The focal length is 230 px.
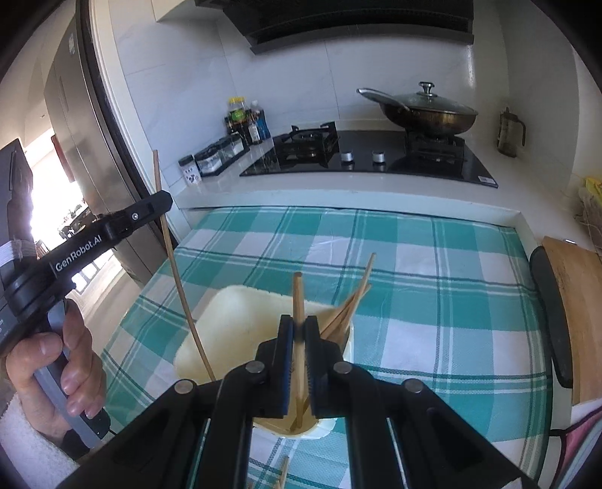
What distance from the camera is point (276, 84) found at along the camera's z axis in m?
0.825

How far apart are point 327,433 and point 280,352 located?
0.226m

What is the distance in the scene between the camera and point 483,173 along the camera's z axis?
444 mm

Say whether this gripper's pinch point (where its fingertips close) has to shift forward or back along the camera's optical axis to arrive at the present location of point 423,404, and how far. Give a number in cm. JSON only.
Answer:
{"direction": "back", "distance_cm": 7.8}

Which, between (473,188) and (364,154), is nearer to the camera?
(473,188)

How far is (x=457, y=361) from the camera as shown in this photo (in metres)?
0.241

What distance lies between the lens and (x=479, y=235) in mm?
376

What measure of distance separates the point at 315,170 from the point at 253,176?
0.198 meters

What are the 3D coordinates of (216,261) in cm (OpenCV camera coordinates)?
(-18.1, 0.4, 50.3)

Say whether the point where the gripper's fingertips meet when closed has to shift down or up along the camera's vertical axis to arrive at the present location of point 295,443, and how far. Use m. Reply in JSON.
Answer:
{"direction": "down", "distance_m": 0.192}

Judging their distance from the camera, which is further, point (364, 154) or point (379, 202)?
point (364, 154)

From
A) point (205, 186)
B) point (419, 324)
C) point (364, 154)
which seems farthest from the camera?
point (205, 186)

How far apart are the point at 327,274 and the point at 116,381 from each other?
485 mm

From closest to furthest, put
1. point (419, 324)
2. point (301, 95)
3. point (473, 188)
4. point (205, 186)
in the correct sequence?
point (419, 324)
point (473, 188)
point (205, 186)
point (301, 95)

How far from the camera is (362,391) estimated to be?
0.061 m

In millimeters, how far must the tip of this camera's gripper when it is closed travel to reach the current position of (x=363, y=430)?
85

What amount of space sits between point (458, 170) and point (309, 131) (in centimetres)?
52.8

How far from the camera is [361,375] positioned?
68 mm

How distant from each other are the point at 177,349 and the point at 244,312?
202mm

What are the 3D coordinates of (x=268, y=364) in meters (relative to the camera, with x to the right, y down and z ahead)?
(-0.010, 0.038, 0.077)

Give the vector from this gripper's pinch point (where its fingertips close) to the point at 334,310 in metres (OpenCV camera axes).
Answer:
(0.033, 0.009, 0.077)

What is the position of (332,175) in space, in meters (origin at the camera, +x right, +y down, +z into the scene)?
(0.092, -0.219, 0.562)

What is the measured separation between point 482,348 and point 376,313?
184mm

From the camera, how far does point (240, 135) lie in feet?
2.865

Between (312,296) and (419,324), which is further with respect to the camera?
(312,296)

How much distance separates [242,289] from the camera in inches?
10.05

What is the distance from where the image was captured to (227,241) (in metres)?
0.548
